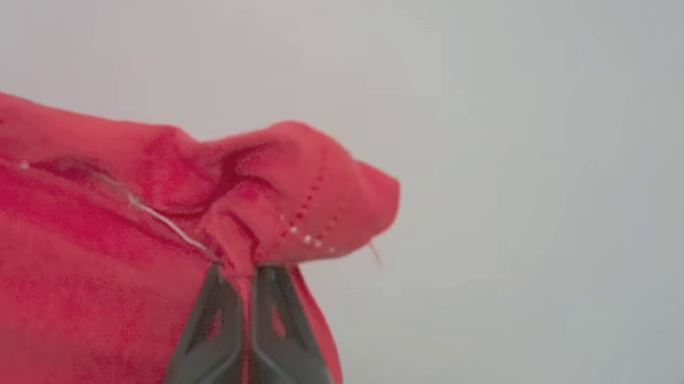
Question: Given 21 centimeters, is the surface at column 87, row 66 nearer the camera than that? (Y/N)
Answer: N

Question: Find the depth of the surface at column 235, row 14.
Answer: 34.6 centimeters

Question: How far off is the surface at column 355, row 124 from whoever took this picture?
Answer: 36.2 centimeters

